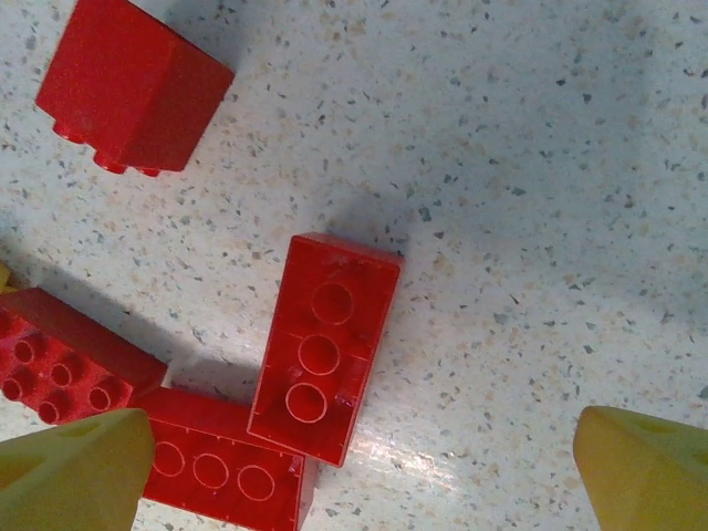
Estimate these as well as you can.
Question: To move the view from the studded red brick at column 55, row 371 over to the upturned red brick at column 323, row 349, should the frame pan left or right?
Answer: Right.

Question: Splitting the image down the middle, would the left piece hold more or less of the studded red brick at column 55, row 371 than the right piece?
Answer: More.

